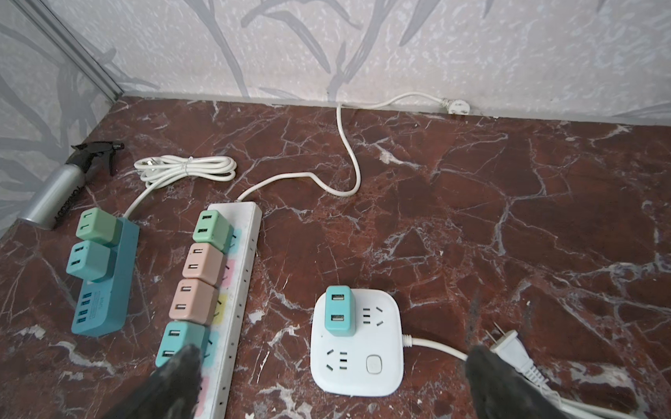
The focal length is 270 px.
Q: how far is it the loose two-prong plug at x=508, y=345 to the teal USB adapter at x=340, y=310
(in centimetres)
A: About 17.9 centimetres apart.
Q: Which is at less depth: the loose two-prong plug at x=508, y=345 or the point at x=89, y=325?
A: The loose two-prong plug at x=508, y=345, I think.
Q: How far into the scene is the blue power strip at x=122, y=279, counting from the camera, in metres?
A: I'd say 0.385 metres.
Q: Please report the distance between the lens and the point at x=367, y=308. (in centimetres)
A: Estimated at 30.5 centimetres.
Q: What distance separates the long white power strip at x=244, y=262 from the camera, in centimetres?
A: The long white power strip at x=244, y=262 sits about 35.4 centimetres away.
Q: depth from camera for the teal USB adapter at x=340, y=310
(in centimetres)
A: Its depth is about 26.4 centimetres.
